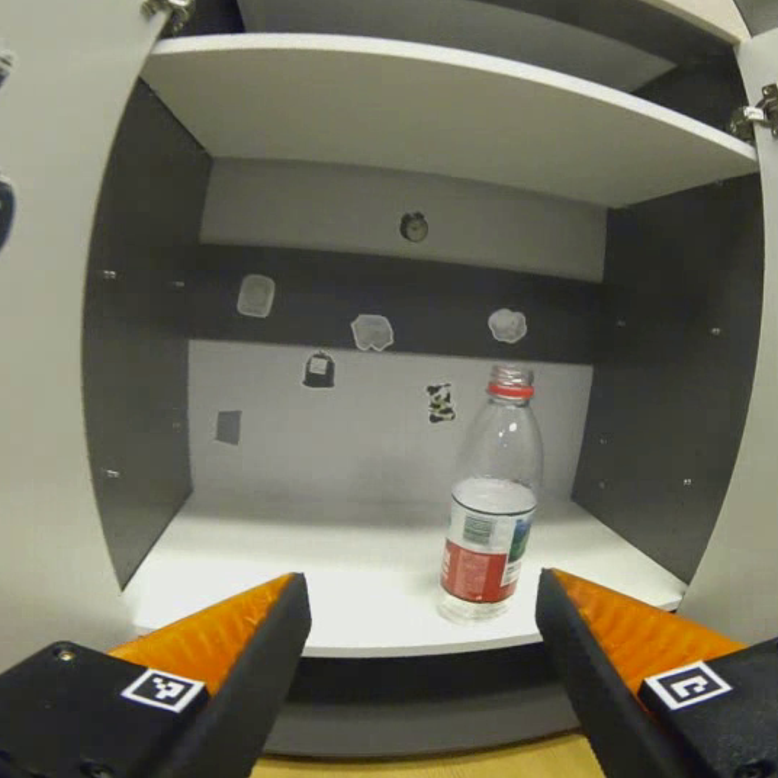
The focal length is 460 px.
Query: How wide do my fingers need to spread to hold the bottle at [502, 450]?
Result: 2.3 in
